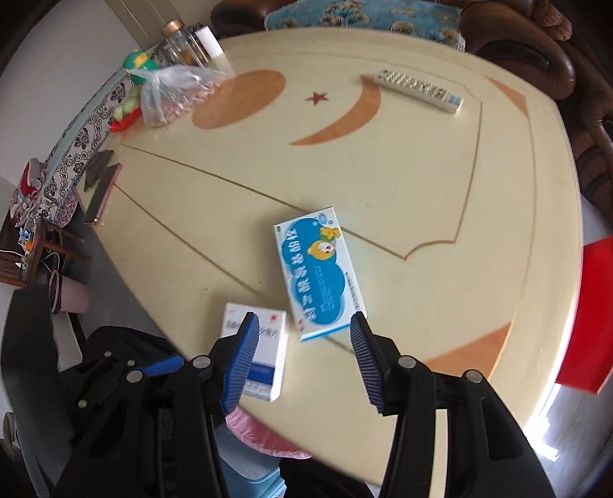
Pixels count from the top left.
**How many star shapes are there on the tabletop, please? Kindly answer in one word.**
One

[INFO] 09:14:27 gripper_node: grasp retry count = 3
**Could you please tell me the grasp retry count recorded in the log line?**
3 retries

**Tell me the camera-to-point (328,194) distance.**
250 mm

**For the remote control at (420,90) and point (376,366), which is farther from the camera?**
the remote control at (420,90)

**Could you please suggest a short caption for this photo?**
Gripper above a cream table

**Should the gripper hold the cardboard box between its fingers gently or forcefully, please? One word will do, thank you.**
Gently

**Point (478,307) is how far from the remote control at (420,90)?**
299 mm

